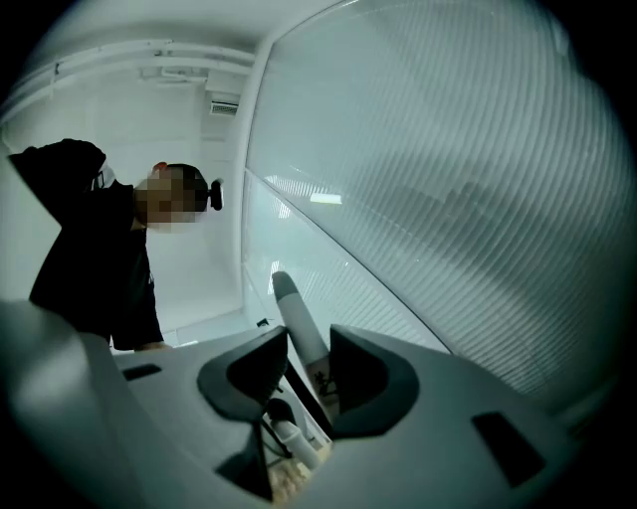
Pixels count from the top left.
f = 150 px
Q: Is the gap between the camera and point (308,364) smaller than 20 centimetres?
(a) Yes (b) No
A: a
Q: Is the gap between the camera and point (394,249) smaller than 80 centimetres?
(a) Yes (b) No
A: a
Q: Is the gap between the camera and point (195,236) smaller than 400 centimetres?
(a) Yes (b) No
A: a
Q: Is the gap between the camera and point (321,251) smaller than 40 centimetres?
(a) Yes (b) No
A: b
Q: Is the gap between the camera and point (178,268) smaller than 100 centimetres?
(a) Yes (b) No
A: b
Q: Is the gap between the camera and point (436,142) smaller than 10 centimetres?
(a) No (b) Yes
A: a
